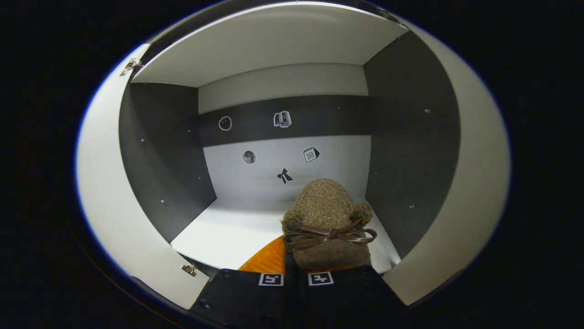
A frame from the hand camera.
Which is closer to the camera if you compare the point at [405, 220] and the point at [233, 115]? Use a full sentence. Of the point at [405, 220] and the point at [233, 115], the shallower in depth is the point at [405, 220].
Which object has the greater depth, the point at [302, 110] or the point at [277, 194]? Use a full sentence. Of the point at [302, 110] and the point at [277, 194], the one farther from the camera is the point at [277, 194].
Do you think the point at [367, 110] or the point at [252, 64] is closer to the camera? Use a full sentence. Between the point at [252, 64] and the point at [367, 110], the nearer to the camera turns out to be the point at [252, 64].
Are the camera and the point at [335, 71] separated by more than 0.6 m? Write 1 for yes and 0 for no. 0
